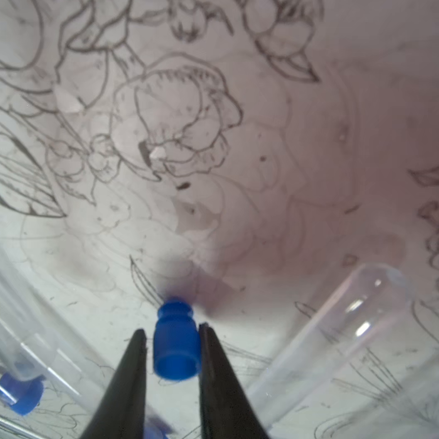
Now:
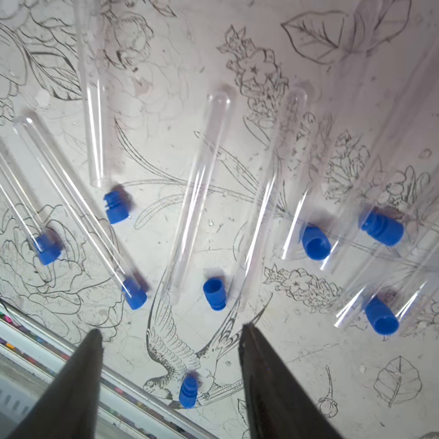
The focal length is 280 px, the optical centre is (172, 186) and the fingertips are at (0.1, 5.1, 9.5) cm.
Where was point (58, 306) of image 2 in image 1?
[46, 418]
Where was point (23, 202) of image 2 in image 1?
out of view
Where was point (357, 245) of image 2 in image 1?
out of view
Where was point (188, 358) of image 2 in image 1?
out of view
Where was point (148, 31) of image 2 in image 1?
[229, 113]
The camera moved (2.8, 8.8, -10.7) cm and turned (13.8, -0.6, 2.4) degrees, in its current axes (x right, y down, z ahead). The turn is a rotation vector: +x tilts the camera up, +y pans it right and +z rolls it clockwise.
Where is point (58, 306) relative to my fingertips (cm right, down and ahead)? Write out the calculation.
Same point in image 1: (46, 418)
Lens distortion: small
Without the rotation = (46, 418) rotated by (-13.8, 0.6, -2.4) degrees = (27, 569)
Shift in y = 569 - 306 = 263 px
Pixels from centre = 569 - 186 = 383 px
Depth = (focal length · move down - pixels from centre · move ahead) / shift = (280 · 8.8 - 383 · (-10.7)) / 263 = (2464 - (-4098.1)) / 263 = 6562.1 / 263 = 25.0 cm
Right of the camera ≈ -10.1 cm
Down from the camera ≈ 9.9 cm
Offset = (right, down, depth) - fingertips = (-10.1, 9.9, 25.0) - (0.1, 5.1, 9.5) = (-10.2, 4.8, 15.5) cm
Between the fingers? no
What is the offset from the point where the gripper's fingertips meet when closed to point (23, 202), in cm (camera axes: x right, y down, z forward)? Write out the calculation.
Same point in image 1: out of view, so can't triangulate
Depth ≈ 22.4 cm
Right of the camera = (x - centre x) · depth / focal length = (23 - 172) · 22.4 / 280 = -11.9 cm
Down from the camera = (y - centre y) · depth / focal length = (202 - 186) · 22.4 / 280 = 1.3 cm
Offset = (right, down, depth) - fingertips = (-11.9, 1.3, 22.4) - (0.1, 5.1, 9.5) = (-12.0, -3.8, 12.9) cm
Between the fingers? no
